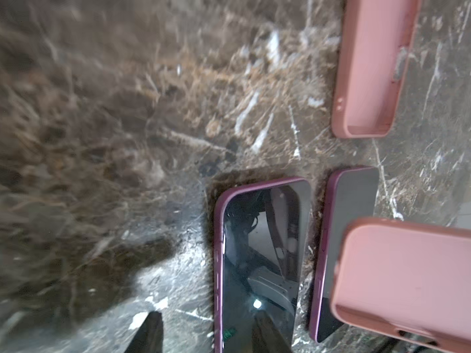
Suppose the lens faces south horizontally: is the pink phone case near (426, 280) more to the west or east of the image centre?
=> west
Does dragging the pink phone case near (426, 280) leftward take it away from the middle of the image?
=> no
